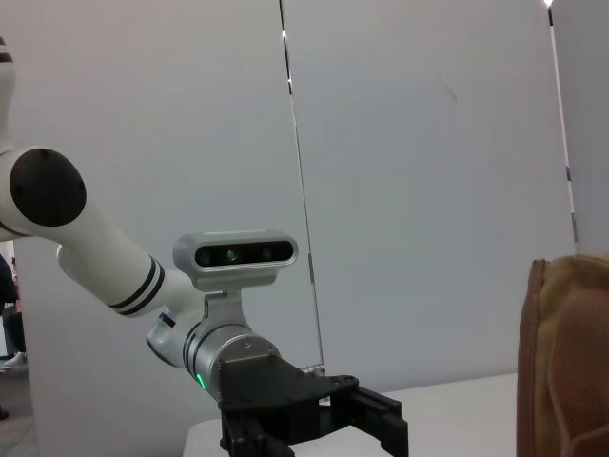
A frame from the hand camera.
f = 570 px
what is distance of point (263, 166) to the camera About 33.4 inches.
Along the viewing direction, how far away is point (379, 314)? About 34.2 inches.
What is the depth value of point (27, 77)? About 31.9 inches.
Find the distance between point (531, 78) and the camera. About 35.0 inches.
